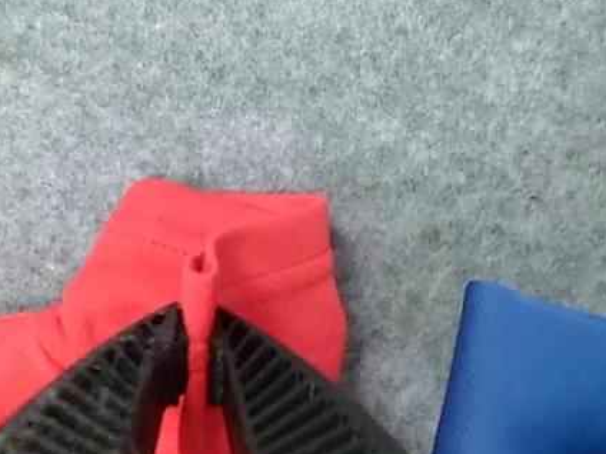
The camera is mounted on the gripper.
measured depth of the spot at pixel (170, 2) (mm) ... 161
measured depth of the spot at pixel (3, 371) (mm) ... 149
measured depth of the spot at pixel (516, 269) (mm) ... 165
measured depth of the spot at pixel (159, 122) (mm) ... 163
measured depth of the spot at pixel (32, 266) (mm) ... 164
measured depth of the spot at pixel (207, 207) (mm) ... 155
